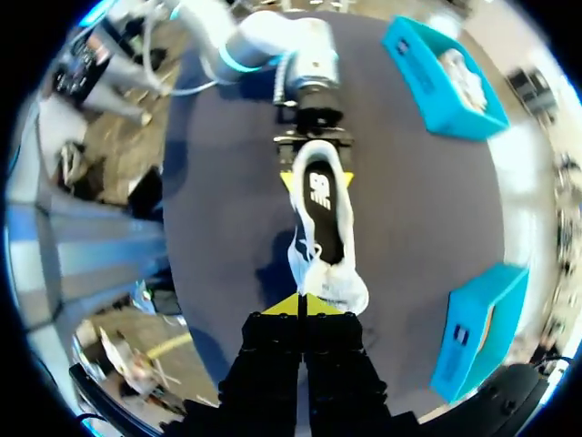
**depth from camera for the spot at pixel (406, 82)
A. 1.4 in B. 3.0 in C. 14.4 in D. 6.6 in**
C

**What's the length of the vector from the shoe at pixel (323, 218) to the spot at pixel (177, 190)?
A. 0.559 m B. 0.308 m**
B

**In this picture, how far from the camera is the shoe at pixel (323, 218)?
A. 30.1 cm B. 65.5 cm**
A

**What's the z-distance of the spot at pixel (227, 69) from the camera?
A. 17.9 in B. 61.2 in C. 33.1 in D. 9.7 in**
D

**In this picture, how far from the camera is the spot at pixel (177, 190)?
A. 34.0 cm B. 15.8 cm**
A

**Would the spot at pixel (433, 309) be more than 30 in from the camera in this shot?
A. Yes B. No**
B

